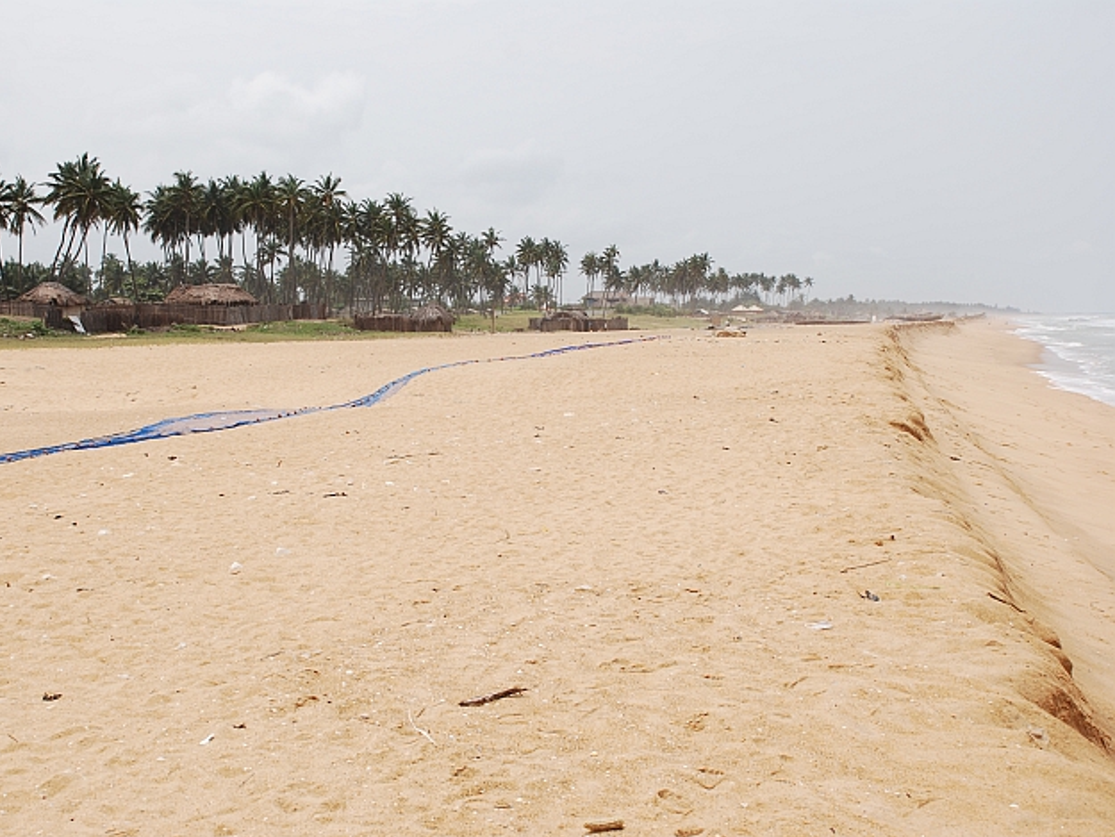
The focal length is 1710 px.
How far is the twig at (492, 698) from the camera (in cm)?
706.0
